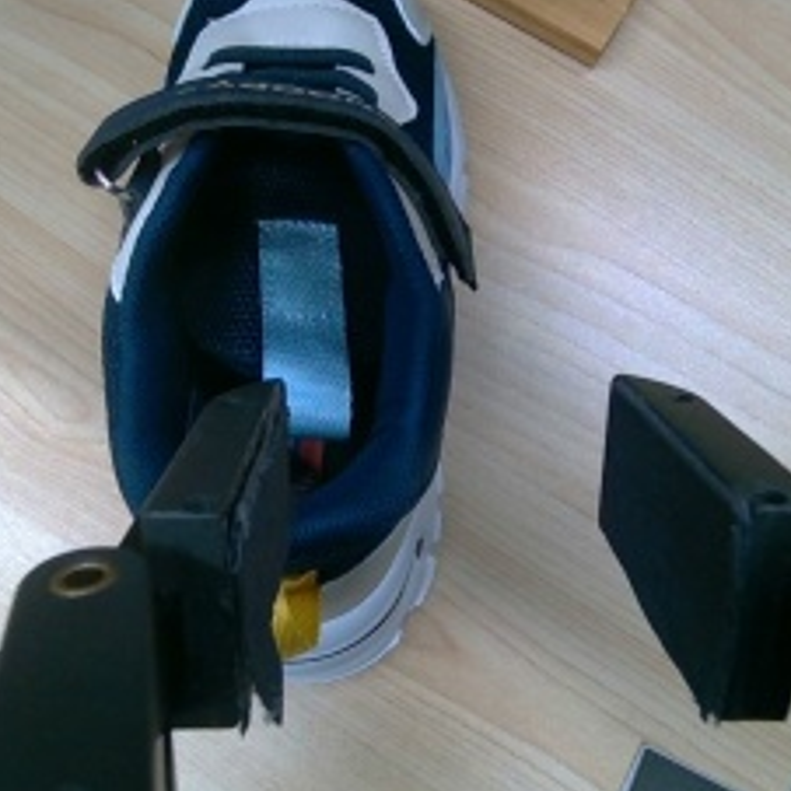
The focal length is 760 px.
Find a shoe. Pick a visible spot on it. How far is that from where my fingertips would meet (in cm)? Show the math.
Where the fingertips would meet: pixel (444, 425), depth ≈ 11.2 cm
Shoe: pixel (278, 166), depth ≈ 19.0 cm
Forward = object depth - fingertip depth = 19.0 - 11.2 = 7.8 cm
Right of the fingertips ≈ -3.5 cm
Down from the fingertips ≈ -6.0 cm
Distance = √(forward² + right² + down²) = √(7.8² + (-3.5)² + (-6.0)²) = 10.4 cm
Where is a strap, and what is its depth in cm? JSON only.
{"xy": [229, 103], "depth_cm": 14.7}
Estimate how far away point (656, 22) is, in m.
0.27
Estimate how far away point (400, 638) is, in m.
0.22
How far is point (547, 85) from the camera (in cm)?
25.9
